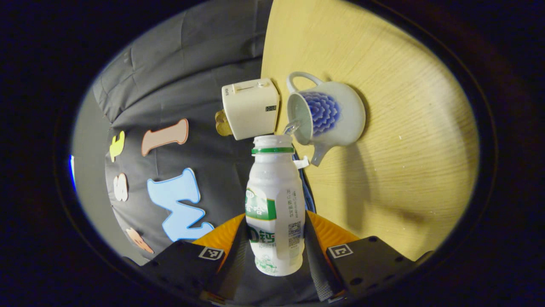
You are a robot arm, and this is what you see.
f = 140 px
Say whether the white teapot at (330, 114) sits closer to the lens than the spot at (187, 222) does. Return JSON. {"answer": true}
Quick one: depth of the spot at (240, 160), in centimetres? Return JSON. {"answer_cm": 55.6}
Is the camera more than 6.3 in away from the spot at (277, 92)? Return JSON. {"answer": true}
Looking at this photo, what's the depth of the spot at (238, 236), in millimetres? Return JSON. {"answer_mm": 87}
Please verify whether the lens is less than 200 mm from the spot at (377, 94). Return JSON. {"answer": true}
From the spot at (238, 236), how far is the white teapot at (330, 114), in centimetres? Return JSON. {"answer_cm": 14.2}
